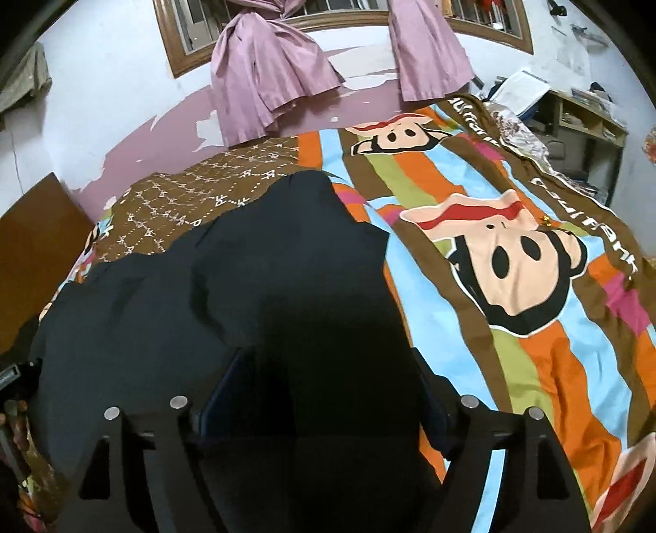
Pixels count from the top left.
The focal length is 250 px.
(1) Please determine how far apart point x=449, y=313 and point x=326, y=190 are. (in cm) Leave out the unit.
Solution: 16.2
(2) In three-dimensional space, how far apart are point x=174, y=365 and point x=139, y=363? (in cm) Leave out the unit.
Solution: 3.3
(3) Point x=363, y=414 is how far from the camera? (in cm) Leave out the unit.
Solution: 9.3
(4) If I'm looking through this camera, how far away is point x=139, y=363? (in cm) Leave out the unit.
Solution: 12.2
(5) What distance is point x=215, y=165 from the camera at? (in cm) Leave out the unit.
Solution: 76.4
